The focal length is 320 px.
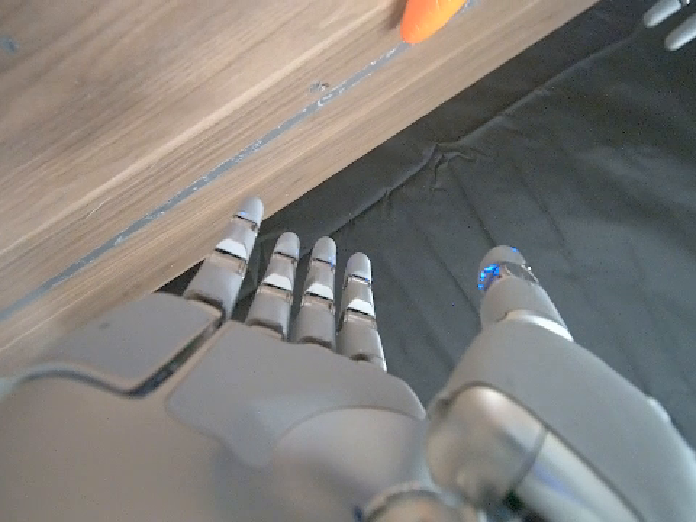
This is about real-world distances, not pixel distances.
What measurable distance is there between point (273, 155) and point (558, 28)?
0.595 m

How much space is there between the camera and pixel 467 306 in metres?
0.572

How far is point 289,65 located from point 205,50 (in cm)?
7.9

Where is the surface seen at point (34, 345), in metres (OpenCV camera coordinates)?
(-0.478, 0.119, 0.451)

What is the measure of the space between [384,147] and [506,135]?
214 millimetres

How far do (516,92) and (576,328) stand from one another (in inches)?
15.59

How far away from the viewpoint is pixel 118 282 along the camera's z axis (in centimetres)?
43.4

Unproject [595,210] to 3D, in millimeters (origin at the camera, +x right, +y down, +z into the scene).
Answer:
(420, -78, 587)

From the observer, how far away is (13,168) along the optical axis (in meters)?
0.178

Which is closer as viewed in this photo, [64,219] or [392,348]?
[64,219]

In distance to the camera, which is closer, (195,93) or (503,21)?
(195,93)

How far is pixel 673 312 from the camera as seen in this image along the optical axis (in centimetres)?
58.0

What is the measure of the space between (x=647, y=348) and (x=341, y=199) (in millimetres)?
563

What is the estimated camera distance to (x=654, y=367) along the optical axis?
0.573m

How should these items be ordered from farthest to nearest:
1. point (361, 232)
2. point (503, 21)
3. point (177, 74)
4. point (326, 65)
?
point (361, 232) > point (503, 21) > point (326, 65) > point (177, 74)

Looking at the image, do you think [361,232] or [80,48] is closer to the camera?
[80,48]

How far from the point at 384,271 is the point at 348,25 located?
0.368 meters

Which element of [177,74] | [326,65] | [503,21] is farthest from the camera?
[503,21]

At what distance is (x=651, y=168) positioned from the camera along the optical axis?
0.603m

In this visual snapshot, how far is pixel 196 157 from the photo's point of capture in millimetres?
288

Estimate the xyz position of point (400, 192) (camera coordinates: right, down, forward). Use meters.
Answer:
(0.090, -0.111, 0.574)

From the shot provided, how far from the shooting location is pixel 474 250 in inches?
22.63

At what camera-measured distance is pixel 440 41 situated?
38.1 centimetres
